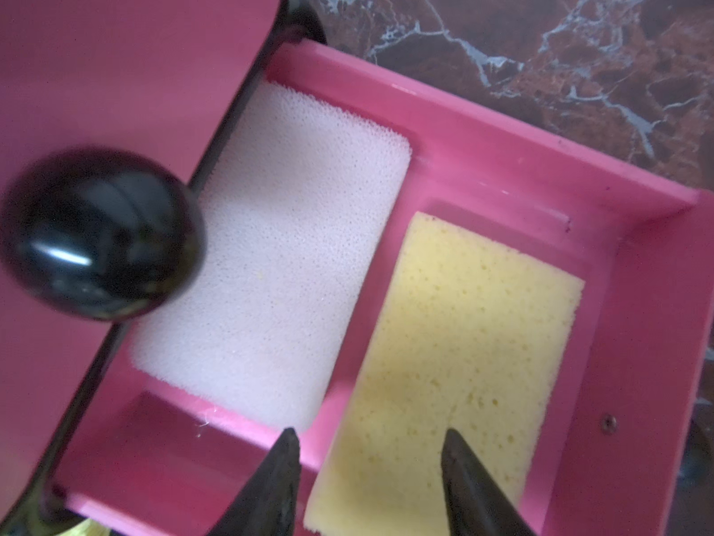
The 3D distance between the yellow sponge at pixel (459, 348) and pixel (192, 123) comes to 11.0cm.
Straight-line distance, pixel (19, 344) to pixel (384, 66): 17.6cm.
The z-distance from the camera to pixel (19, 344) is 6.4cm.
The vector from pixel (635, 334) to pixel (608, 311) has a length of 1.8cm.
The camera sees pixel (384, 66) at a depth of 16.5cm.
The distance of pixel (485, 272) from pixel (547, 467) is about 8.7cm.
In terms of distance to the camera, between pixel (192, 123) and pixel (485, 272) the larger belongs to pixel (485, 272).
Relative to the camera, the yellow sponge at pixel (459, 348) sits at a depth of 11.5cm.
